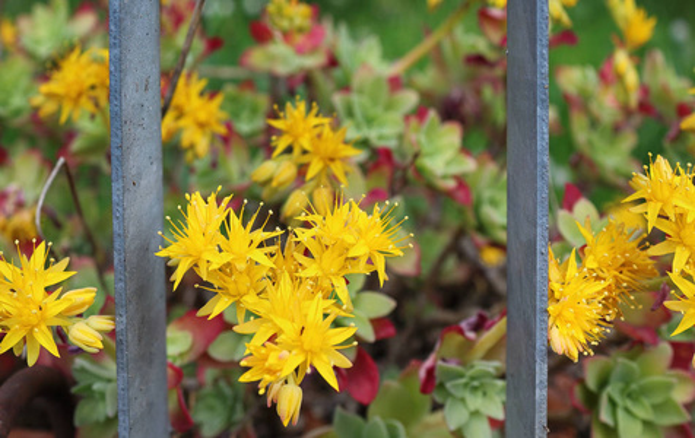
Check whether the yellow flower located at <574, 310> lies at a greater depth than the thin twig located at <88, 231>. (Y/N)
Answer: N
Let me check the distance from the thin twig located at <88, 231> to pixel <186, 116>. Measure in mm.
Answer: They're about 56 mm apart.
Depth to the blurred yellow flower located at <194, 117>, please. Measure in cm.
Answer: It's about 42.2 cm away.
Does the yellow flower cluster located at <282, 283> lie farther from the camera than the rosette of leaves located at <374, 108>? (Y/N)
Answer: N
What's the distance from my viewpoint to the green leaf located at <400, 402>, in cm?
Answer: Its depth is about 38.6 cm.
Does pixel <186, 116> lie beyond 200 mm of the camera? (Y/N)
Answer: Y
